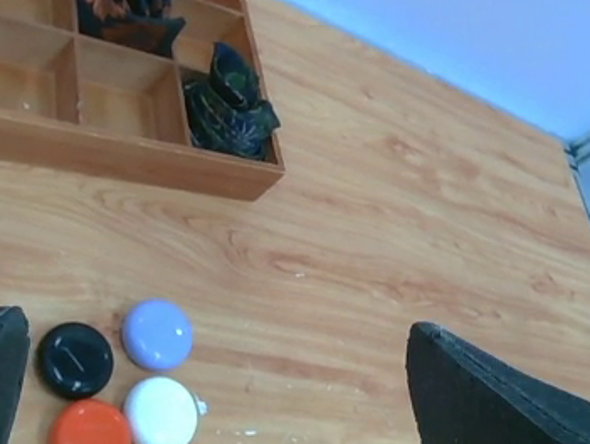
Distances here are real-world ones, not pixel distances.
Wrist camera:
Measured point to point, point x=439, y=126 and point x=459, y=419 are 748 millimeters apart.
The depth at point x=459, y=419 is 117 millimeters.
Between point x=79, y=37 and point x=587, y=63, the one closer to the camera is point x=79, y=37.
Weighing point x=563, y=231 against point x=52, y=2 for camera distance, the nearer is point x=52, y=2.
From the viewpoint of this photo, point x=439, y=126 is 835 millimeters away.
In the real scene, point x=52, y=2 and point x=587, y=63 are separated by 725 millimeters, point to point.
Looking through the camera, point x=355, y=31 is about 835 millimeters away.
